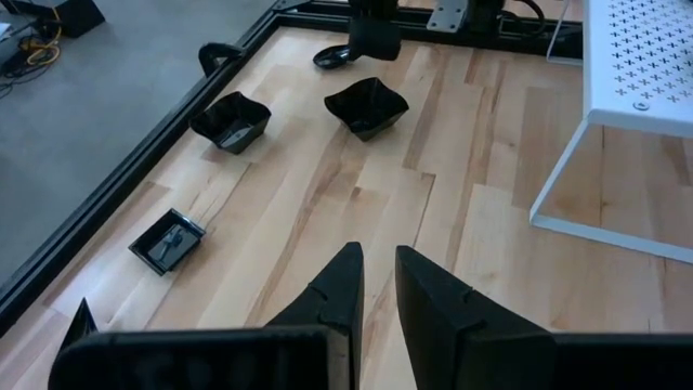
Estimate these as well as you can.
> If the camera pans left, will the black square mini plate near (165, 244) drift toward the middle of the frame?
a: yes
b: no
a
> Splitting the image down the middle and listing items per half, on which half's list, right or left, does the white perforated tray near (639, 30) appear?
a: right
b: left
a
